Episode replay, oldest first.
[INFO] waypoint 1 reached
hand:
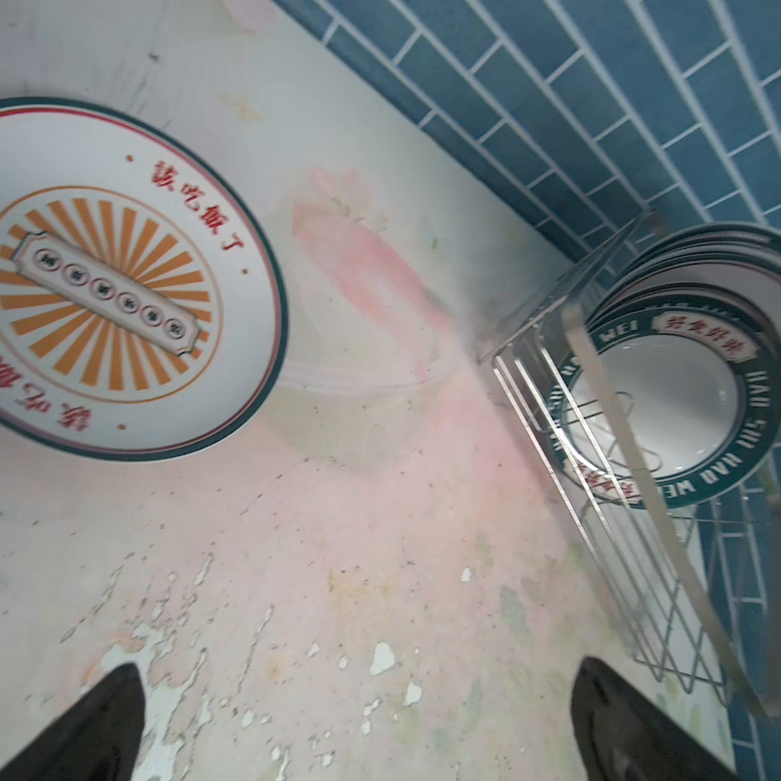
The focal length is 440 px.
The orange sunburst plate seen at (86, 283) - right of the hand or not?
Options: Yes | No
No

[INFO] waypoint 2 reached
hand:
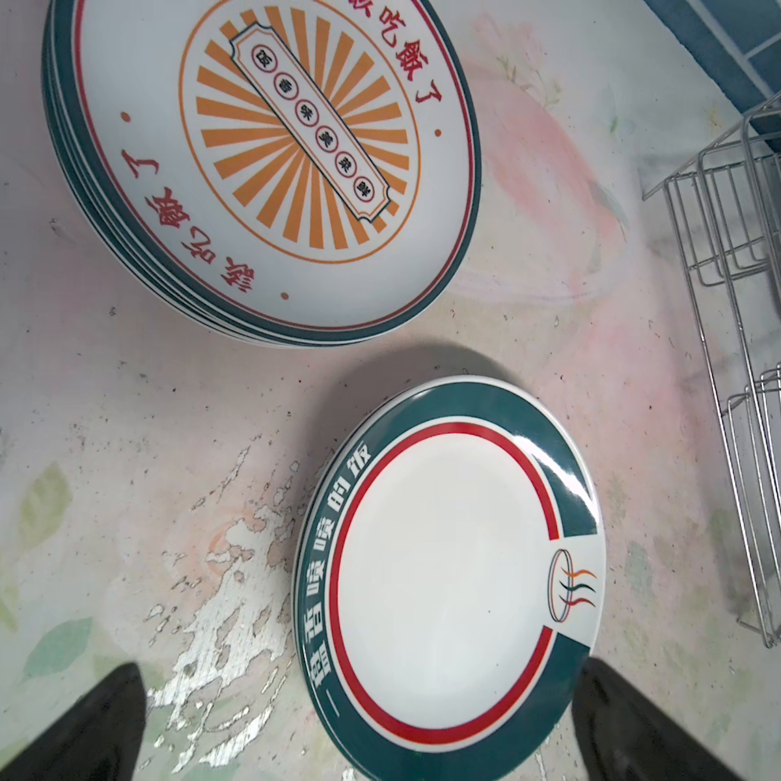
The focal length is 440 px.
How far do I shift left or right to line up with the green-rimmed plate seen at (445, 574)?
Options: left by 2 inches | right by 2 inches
right by 2 inches

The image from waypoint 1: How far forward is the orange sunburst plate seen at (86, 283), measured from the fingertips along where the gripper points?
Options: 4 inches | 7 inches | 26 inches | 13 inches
7 inches

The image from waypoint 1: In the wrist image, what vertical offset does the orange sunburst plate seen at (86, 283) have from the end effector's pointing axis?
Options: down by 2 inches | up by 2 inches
up by 2 inches

